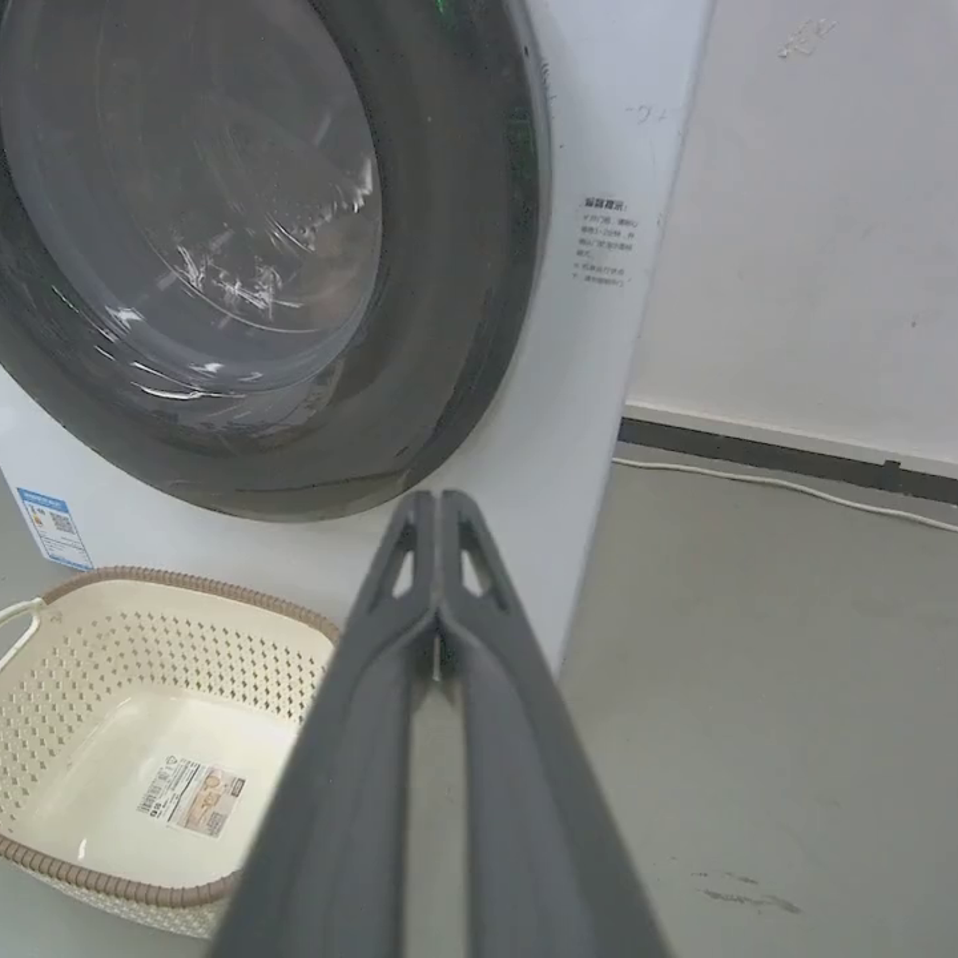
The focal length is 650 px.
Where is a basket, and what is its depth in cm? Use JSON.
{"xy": [96, 767], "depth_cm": 59.4}
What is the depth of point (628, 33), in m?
0.30
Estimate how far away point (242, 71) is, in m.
0.41
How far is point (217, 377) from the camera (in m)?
0.53
